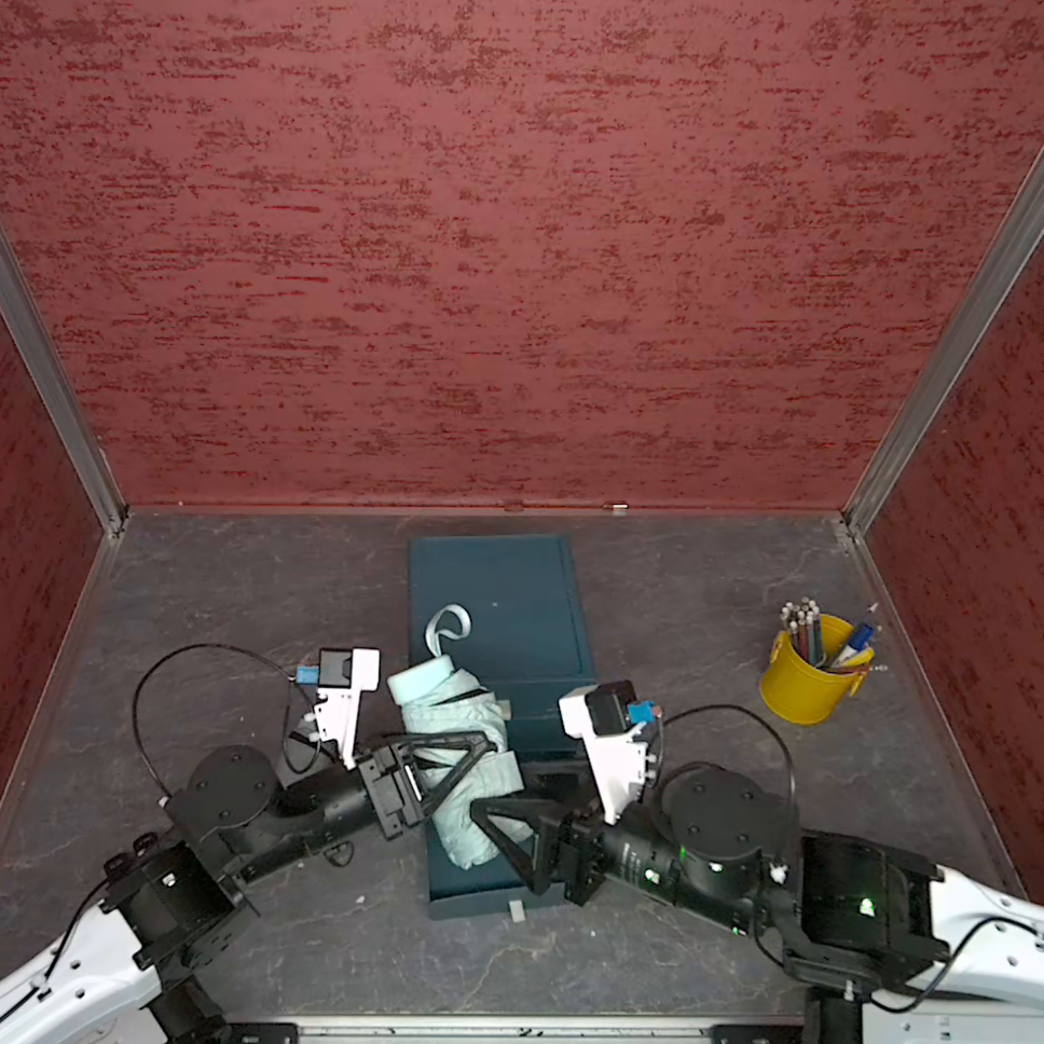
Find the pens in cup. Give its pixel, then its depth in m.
(804, 617), 0.894 m
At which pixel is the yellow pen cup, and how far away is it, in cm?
(835, 632), 97.7 cm
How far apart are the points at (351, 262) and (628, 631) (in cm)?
60.6
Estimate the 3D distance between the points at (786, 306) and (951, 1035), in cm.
80.7
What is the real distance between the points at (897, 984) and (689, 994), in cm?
37.4
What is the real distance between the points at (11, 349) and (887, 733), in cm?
122.1
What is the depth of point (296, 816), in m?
0.568
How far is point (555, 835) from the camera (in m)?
0.524
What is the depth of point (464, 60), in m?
0.777
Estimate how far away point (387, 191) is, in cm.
87.6
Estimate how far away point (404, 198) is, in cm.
88.2
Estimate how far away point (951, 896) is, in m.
0.468
